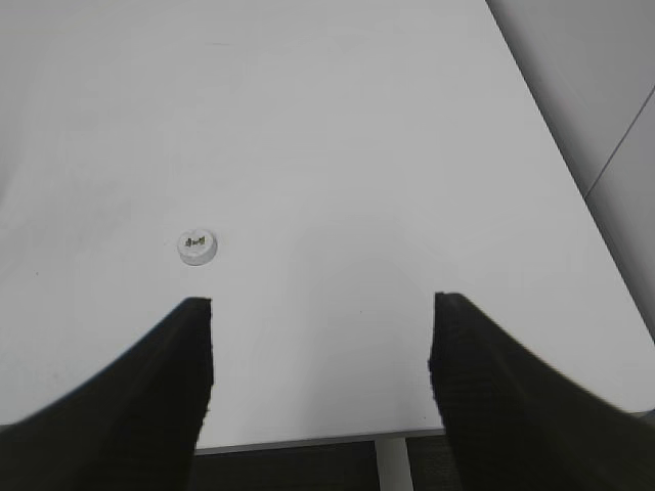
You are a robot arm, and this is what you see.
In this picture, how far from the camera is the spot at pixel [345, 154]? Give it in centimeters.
45.1
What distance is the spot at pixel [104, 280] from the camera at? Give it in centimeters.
38.0
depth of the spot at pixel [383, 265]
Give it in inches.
15.3
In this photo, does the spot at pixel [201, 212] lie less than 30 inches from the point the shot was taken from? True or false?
true
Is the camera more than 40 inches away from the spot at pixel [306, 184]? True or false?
false
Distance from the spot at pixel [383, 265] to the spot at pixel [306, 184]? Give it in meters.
0.101
